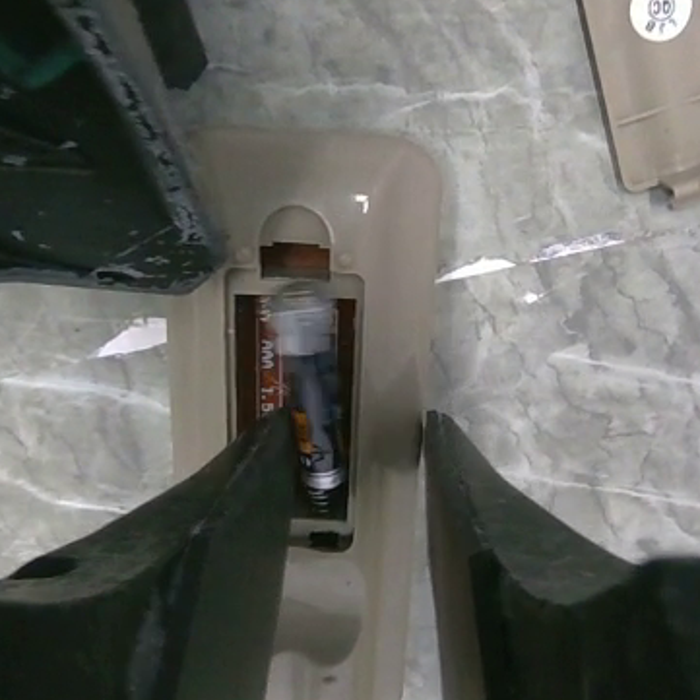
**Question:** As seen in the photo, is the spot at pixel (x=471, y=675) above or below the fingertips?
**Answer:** below

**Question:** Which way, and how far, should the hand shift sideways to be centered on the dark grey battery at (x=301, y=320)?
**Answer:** 0.009m left

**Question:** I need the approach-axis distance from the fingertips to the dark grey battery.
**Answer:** 0.006m

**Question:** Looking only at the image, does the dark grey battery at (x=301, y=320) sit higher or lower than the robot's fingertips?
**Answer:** higher

